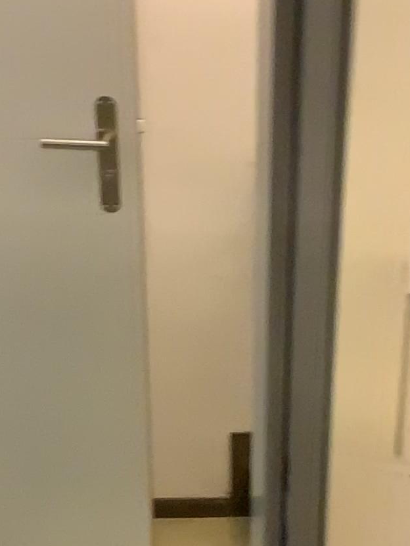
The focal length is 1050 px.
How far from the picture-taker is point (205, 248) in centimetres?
235

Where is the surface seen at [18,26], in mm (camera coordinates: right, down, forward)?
(-350, -462, 2008)

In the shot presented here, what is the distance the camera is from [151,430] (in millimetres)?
2473

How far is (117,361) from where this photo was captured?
2.27m

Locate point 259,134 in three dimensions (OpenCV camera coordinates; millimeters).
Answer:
(87, -218, 1675)

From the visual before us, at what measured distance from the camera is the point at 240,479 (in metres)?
2.54

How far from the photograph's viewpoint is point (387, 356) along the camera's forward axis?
86cm

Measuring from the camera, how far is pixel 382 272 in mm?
838

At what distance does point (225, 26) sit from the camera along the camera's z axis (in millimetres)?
2164

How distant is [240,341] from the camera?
7.99 feet

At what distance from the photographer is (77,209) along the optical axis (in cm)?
213
